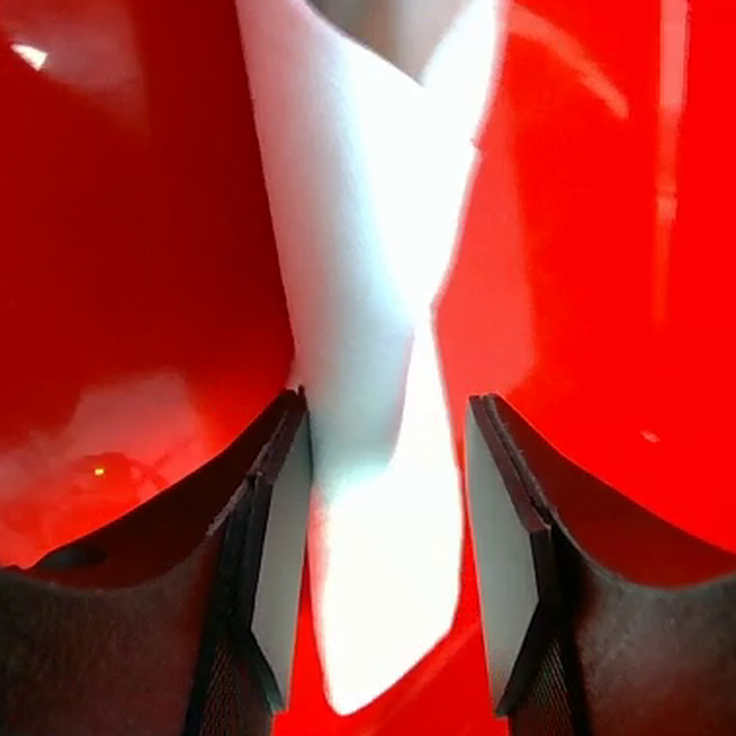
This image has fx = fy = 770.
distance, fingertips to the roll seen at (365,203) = 4.8 centimetres
